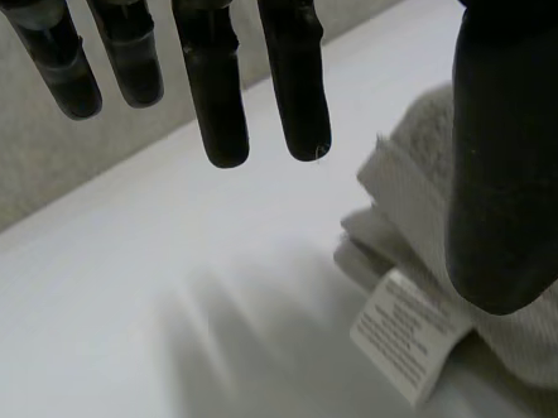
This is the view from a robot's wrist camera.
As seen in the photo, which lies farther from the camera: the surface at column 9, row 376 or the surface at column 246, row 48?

The surface at column 246, row 48.

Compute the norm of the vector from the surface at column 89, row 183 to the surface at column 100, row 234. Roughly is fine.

Roughly 18 cm.

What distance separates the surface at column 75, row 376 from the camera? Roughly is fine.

Roughly 34 cm.

